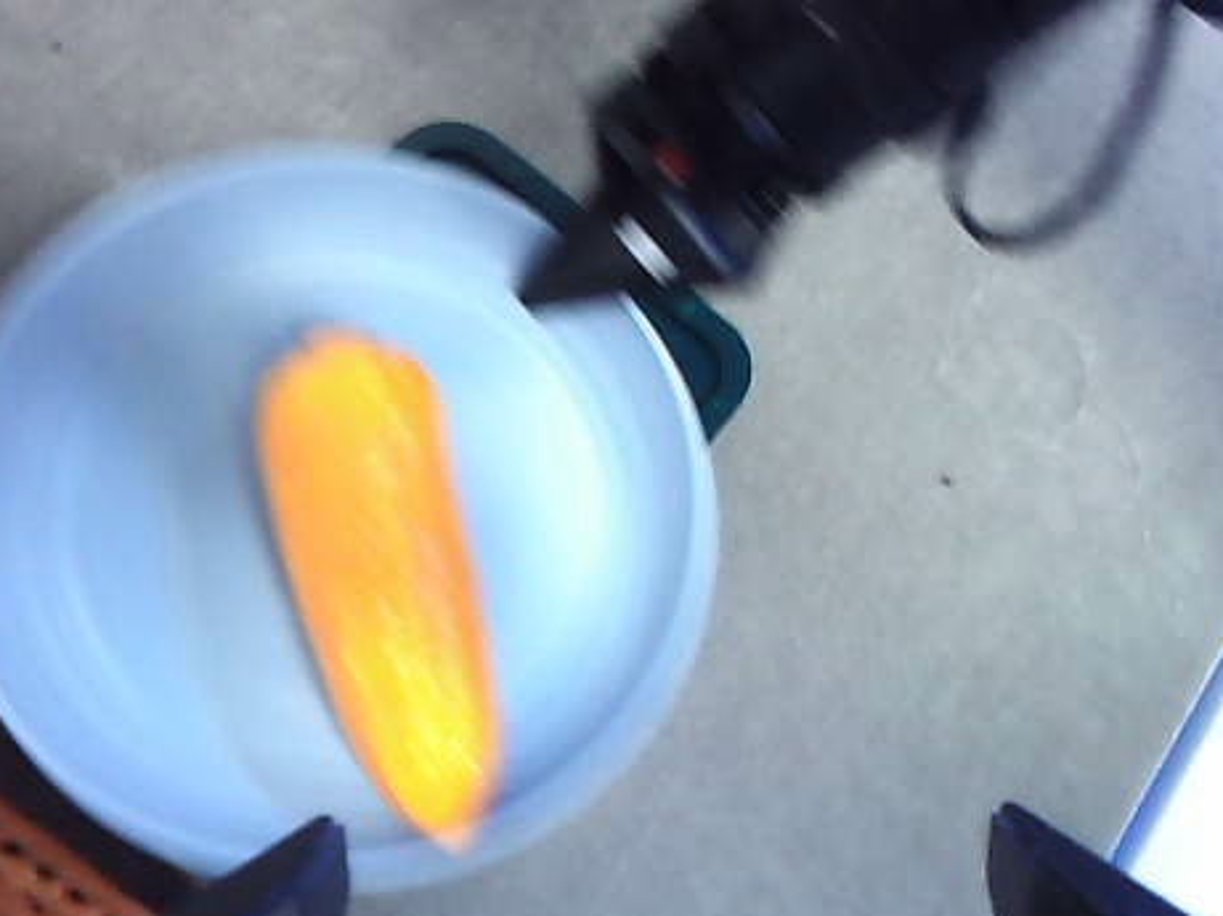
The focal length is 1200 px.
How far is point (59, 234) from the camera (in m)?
0.436
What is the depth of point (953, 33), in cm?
29.9
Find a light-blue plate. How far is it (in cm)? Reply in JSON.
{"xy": [126, 619], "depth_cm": 35.5}
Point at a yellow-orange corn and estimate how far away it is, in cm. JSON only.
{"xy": [367, 519], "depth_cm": 33.3}
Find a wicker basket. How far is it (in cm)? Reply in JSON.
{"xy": [11, 912], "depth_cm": 33.8}
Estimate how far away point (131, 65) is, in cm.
46.0
